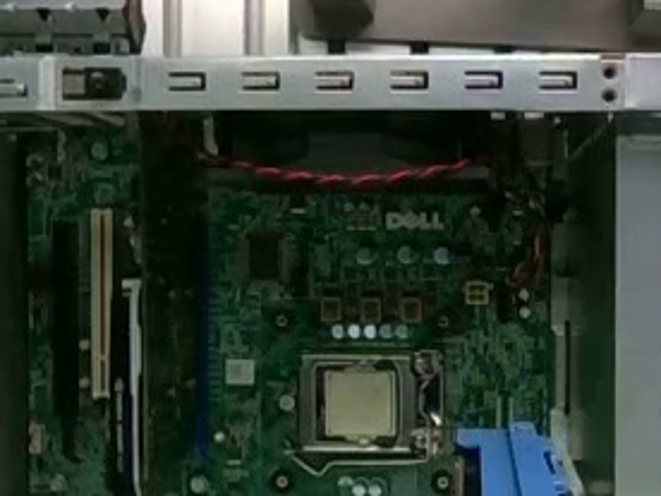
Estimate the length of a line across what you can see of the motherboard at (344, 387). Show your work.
True size ≈ 24.1 cm
Opposite edges: (28, 389), (548, 386)
Size in the image = sqrt((548 - 28)^2 + (389 - 386)^2) = 520 px
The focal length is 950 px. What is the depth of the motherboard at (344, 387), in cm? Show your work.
Depth = focal length * true size / size in the image = 950 * 24.1 / 520 = 44.0 cm
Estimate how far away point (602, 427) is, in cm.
33.0
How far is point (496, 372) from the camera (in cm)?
43.9
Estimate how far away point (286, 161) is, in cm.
29.4
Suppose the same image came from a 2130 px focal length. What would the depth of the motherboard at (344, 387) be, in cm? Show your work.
Depth = focal length * true size / size in the image = 2130 * 24.1 / 520 = 98.7 cm
